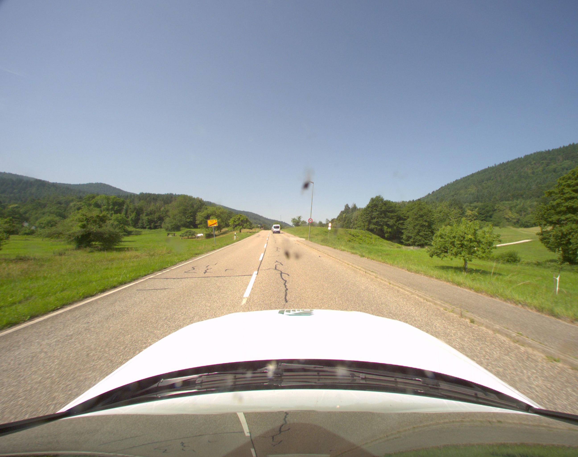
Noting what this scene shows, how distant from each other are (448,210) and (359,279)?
62.4 meters

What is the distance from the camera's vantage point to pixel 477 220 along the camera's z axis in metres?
20.9

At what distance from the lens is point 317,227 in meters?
62.3

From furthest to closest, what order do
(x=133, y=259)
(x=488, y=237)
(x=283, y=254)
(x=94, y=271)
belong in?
(x=488, y=237), (x=283, y=254), (x=133, y=259), (x=94, y=271)

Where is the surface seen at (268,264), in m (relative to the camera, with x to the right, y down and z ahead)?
(-1.07, 1.58, 9.44)

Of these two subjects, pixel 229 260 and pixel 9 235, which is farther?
pixel 9 235

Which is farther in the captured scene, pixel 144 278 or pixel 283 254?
pixel 283 254

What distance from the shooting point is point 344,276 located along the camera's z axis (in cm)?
687

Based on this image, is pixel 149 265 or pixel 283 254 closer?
pixel 149 265

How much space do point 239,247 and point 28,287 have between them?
1330 cm

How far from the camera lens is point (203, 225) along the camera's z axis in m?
76.8

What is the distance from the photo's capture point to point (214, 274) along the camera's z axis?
24.8 feet

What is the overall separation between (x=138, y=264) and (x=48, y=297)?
202 inches

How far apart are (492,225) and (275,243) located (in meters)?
20.5

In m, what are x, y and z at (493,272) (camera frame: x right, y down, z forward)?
(20.87, 4.60, 22.49)

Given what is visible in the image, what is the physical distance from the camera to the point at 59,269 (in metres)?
8.71

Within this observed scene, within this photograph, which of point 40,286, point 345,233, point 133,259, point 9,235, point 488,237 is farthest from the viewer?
point 345,233

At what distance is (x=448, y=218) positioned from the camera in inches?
2173

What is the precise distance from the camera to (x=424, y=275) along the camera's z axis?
6723 mm

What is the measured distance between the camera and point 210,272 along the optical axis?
7936 millimetres

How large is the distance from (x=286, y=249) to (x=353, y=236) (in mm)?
54752

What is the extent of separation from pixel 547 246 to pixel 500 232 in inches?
985

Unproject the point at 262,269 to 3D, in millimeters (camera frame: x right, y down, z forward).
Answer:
(-1200, 1597, 8405)
